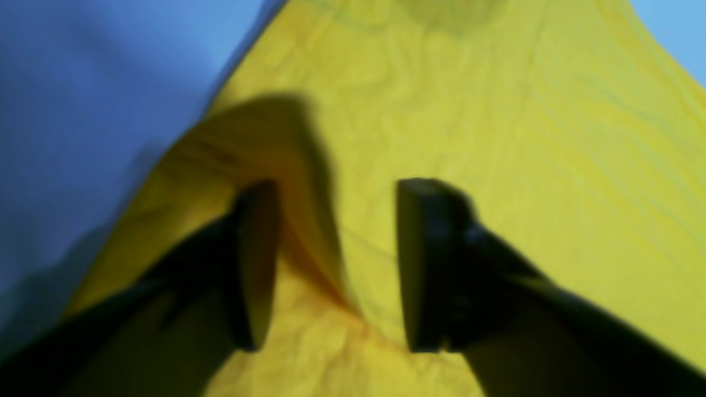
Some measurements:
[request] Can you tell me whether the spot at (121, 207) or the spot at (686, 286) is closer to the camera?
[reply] The spot at (121, 207)
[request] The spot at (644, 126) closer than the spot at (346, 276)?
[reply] No
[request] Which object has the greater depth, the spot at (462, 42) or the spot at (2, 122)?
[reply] The spot at (462, 42)
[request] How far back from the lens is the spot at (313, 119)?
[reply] 16.9 cm
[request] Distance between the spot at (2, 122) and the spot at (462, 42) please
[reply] 20.5 cm
